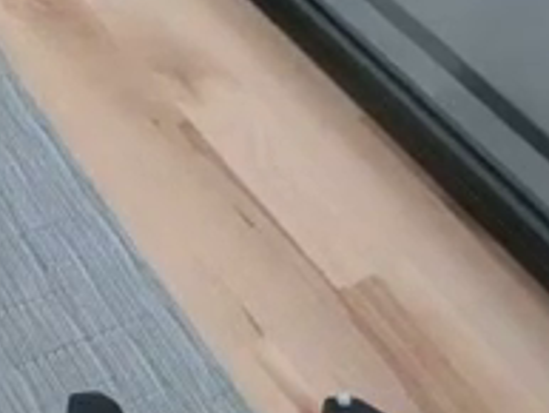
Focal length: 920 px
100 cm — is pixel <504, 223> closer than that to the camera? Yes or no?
yes
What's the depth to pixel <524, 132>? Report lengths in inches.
about 90 in
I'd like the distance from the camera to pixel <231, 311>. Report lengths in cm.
about 37 cm
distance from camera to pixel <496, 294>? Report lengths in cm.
about 43 cm
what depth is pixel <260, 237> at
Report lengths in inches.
about 16 in
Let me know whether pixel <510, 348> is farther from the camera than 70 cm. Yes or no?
no
